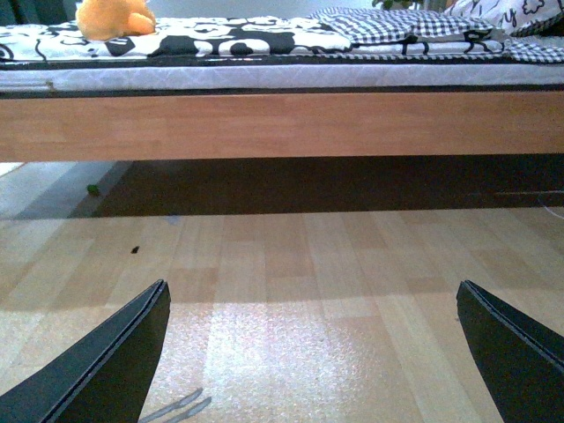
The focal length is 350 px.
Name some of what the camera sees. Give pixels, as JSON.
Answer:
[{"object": "toy", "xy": [114, 17]}]

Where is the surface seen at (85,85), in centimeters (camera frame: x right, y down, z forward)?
(-49.4, -32.3, 87.2)

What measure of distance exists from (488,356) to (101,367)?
9.1 cm

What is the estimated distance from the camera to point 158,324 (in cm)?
9.2

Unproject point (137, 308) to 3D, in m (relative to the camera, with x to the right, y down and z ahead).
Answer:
(-0.036, 0.023, 0.087)

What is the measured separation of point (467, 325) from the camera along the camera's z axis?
96 millimetres

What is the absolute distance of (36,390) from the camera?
0.208 ft

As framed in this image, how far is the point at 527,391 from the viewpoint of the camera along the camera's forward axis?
0.077 meters

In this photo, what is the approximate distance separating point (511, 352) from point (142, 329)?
0.088 metres

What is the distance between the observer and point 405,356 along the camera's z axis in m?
0.708

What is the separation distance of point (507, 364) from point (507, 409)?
0.011 m

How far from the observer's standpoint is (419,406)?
1.994 feet

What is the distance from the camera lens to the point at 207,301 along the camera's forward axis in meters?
0.855

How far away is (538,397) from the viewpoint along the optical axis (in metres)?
0.074
